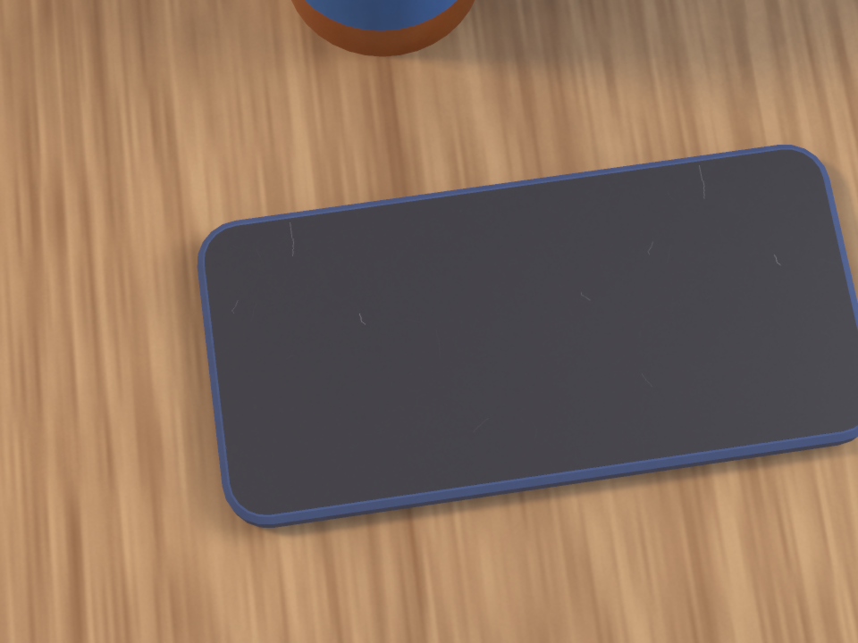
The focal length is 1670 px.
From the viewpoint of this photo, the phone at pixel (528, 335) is 39.3 cm away.
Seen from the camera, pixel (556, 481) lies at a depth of 38.5 cm.
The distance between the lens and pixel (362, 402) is 38.8 cm.
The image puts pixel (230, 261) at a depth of 39.8 cm.
